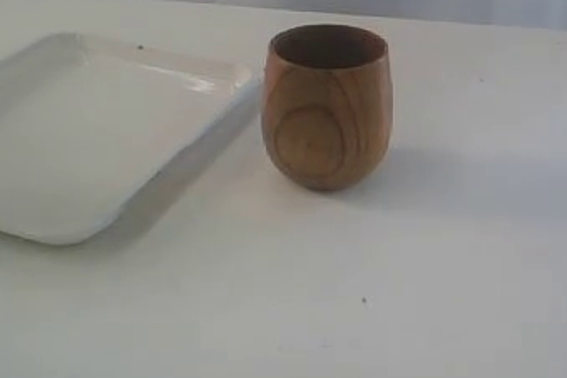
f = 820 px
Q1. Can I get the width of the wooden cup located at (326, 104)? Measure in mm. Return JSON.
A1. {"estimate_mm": 72}

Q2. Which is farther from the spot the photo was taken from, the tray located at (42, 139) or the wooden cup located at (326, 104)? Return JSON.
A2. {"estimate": "tray"}

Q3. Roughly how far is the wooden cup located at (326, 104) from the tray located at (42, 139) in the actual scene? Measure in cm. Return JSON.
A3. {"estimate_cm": 20.0}

